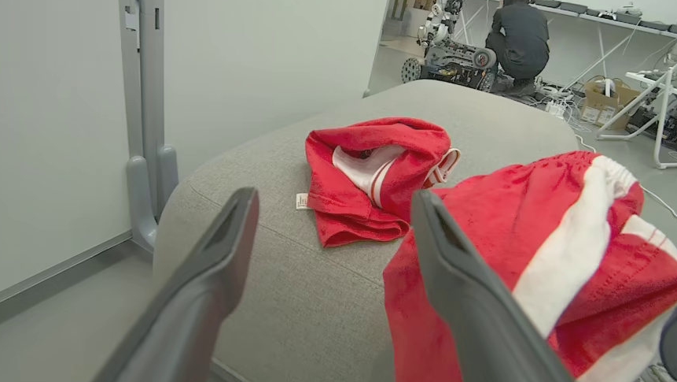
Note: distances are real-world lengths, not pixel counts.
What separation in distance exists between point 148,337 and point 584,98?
11.294 feet

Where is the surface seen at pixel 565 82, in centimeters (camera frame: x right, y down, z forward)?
(206.6, -98.7, 349.0)

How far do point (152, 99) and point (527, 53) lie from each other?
266.9 centimetres

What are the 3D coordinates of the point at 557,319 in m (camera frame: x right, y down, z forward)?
(0.087, 0.051, 0.155)

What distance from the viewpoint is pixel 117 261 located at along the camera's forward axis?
2.548 feet

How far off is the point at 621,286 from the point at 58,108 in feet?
2.235

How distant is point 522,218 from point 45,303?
789 millimetres

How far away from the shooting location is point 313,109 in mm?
1214

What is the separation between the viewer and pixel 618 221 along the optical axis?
7.08 inches

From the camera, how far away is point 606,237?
0.554 feet

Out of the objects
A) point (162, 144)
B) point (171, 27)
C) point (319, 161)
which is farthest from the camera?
point (162, 144)

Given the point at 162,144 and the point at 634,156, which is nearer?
the point at 162,144

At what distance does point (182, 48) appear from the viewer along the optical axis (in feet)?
2.313

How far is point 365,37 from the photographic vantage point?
1332 millimetres

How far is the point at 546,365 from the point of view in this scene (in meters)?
0.063

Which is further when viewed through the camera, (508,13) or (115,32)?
(508,13)

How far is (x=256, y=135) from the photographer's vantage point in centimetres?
100.6

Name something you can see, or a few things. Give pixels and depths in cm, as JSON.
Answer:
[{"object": "person", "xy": [515, 29], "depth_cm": 263.3}]
